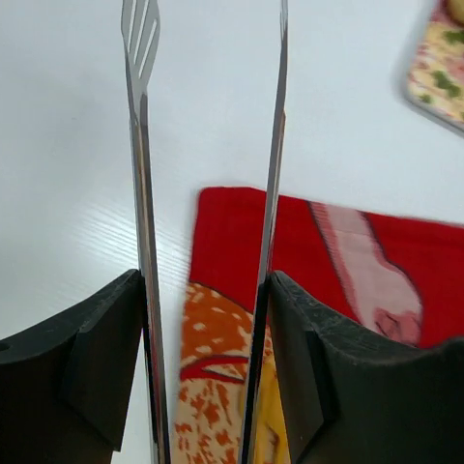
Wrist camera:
[request] Forward gap along the gripper's pointing direction between gripper tips and the floral tray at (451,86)?
A: 52 centimeters
B: 29 centimeters
[reply] B
[request] hmm, the floral tray... left of my hand or right?
A: right
B: left
[reply] A
